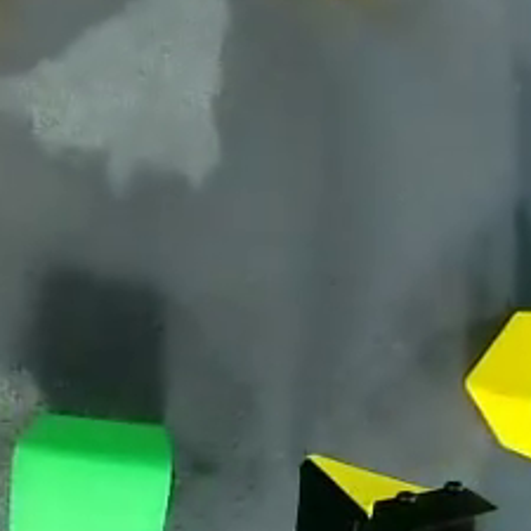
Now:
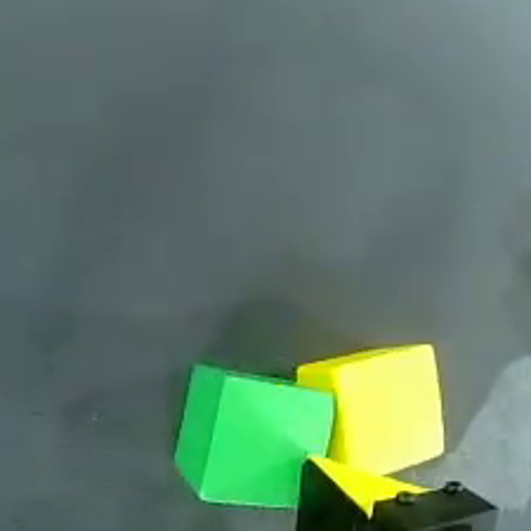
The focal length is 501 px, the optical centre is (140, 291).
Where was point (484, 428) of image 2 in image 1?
[82, 27]
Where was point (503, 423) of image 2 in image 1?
[118, 28]
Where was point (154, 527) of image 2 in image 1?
out of view
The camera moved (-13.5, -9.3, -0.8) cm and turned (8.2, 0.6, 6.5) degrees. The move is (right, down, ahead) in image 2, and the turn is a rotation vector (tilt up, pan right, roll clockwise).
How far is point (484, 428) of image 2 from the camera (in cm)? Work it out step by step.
Same point in image 1: (82, 27)
Lens distortion: too large to triangulate
Estimated depth ≈ 13.0 cm
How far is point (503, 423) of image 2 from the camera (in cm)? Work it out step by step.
Same point in image 1: (118, 28)
Lens distortion: too large to triangulate
Estimated depth ≈ 13.0 cm
